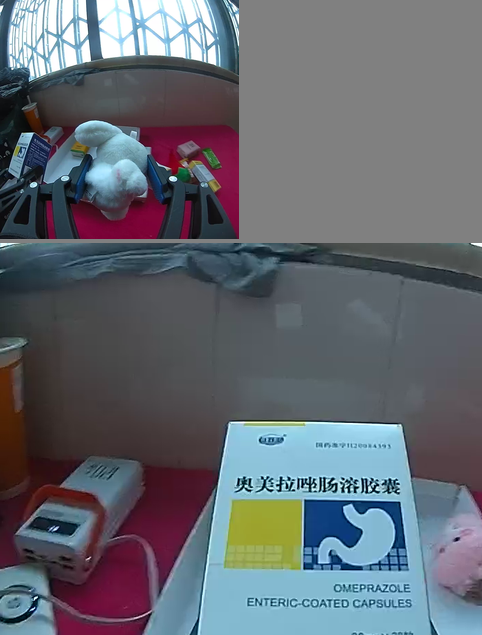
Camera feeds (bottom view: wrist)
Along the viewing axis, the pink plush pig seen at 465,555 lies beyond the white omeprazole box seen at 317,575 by 204 millimetres.
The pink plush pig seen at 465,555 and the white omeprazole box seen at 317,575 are 265 millimetres apart.
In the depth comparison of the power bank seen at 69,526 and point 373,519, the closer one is point 373,519.
